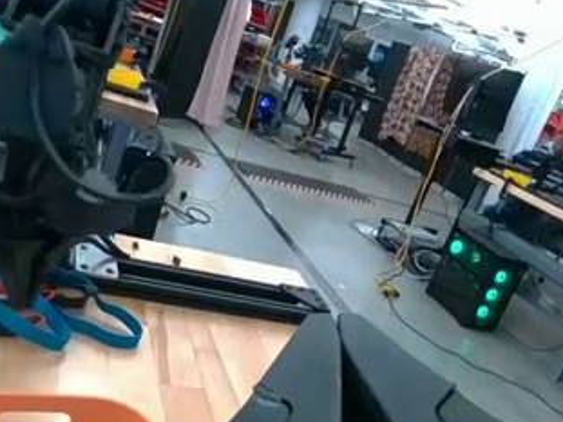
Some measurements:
What's the 3D distance pixel (467, 207) to pixel (516, 35)? Round it.
=> Approximately 7 feet.
What distance separates pixel (178, 28) from the camera? Round it.
=> Approximately 15 feet.
Please identify which of pixel (516, 35) and pixel (467, 207) is nearest the camera.
=> Pixel (467, 207).
